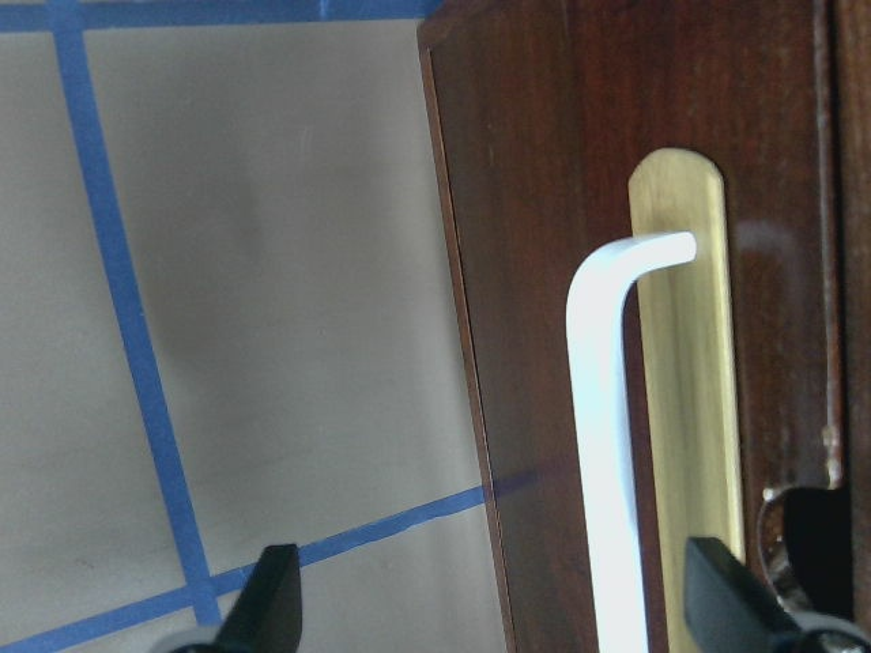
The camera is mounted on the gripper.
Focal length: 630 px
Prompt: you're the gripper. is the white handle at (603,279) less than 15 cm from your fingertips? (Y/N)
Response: Y

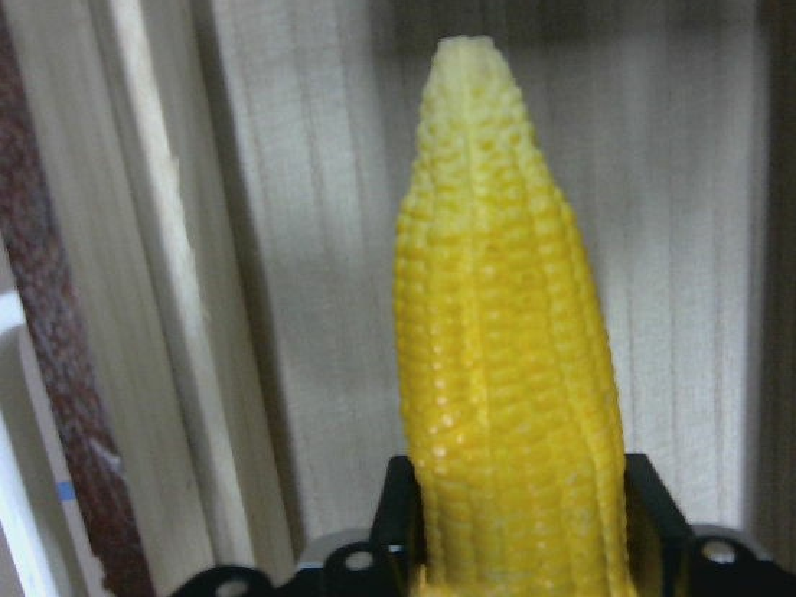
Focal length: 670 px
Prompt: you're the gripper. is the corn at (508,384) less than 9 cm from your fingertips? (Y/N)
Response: Y

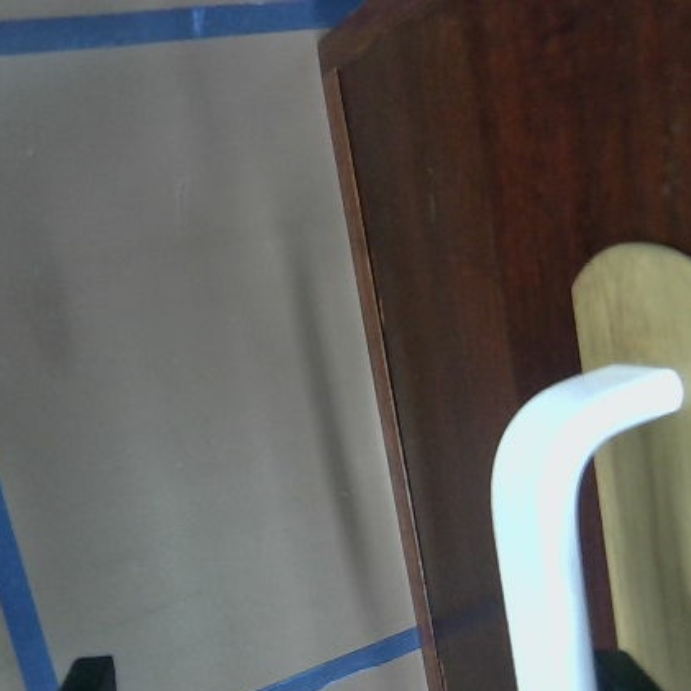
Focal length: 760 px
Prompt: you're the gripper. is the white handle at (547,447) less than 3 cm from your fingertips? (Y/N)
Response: N

